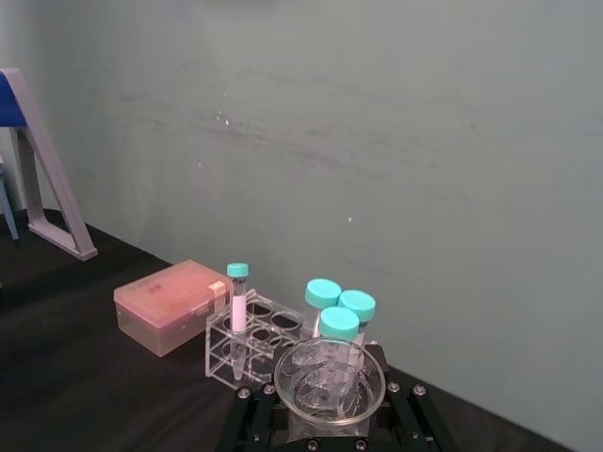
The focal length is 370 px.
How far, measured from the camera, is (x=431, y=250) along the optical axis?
2.150ft

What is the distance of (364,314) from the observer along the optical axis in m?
0.325

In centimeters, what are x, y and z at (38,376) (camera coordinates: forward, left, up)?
(36.9, 26.4, -15.0)

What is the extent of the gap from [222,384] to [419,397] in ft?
0.992

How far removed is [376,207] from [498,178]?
0.679 feet

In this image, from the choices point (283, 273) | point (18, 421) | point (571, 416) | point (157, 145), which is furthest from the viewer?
point (157, 145)

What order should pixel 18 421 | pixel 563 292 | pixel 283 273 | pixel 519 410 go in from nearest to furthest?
pixel 18 421
pixel 563 292
pixel 519 410
pixel 283 273

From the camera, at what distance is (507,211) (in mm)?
577

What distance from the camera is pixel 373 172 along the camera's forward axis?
0.671 metres

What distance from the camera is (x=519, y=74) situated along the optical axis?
52.1 centimetres

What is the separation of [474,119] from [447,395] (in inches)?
15.76

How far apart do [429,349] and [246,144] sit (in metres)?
0.560

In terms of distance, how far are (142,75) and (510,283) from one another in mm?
919

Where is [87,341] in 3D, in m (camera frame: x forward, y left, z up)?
(0.421, 0.244, -0.131)

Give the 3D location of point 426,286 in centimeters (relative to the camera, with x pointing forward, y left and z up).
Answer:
(68.0, -23.0, -11.0)

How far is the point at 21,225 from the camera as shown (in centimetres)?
65.7

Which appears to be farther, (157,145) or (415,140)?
(157,145)

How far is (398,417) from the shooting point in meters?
0.124

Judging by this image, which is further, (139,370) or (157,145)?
(157,145)

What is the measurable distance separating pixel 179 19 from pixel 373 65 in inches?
18.28

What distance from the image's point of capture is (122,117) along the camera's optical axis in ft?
3.239

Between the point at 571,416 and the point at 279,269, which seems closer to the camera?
the point at 571,416

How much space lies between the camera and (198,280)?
0.468 meters
